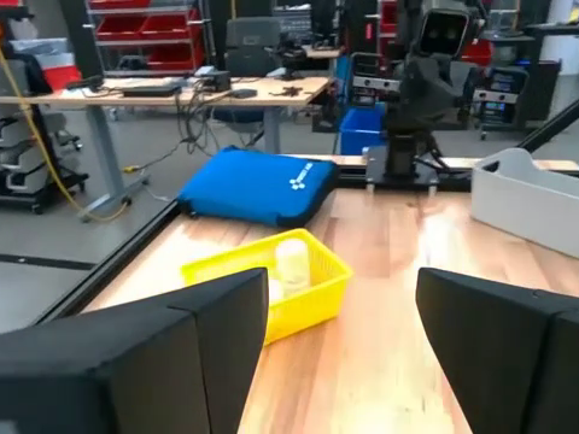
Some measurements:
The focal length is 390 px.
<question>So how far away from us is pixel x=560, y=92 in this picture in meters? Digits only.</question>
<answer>3.47</answer>
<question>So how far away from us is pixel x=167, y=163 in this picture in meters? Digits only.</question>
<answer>3.33</answer>
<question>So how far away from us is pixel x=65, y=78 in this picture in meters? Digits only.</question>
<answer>2.34</answer>
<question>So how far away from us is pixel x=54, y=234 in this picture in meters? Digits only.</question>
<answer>2.36</answer>
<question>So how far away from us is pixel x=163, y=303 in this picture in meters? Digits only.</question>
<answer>0.07</answer>
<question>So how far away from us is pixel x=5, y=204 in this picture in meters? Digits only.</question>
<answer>2.78</answer>
